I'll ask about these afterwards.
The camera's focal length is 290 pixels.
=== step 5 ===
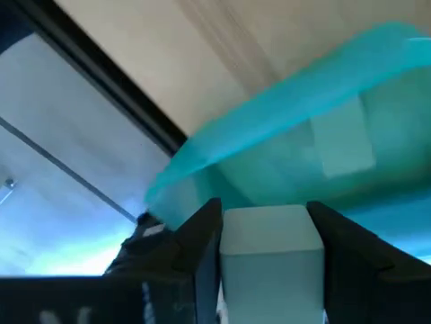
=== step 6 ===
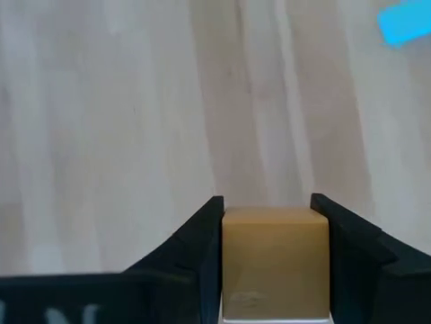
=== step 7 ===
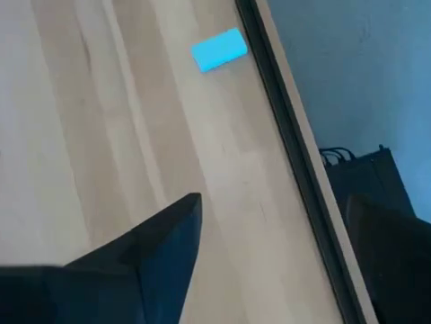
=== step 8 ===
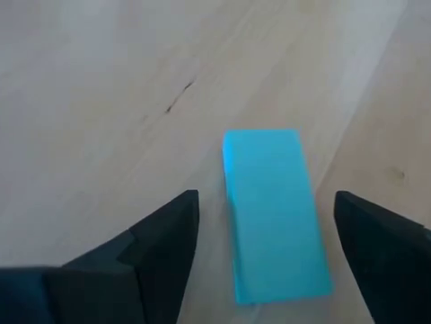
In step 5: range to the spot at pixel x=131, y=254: 351 mm
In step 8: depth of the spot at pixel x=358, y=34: 149 mm
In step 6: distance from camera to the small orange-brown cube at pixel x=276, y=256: 81 mm
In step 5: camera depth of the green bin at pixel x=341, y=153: 203 mm
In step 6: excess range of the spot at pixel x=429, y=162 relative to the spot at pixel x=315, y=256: 148 mm
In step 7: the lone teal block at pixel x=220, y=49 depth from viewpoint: 343 mm
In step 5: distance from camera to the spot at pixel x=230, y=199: 253 mm
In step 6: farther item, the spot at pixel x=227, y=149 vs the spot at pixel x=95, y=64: The spot at pixel x=95, y=64
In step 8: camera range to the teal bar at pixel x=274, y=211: 102 mm
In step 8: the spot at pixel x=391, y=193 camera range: 110 mm
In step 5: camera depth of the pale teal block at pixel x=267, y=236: 82 mm
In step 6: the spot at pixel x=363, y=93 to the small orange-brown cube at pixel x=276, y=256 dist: 217 mm
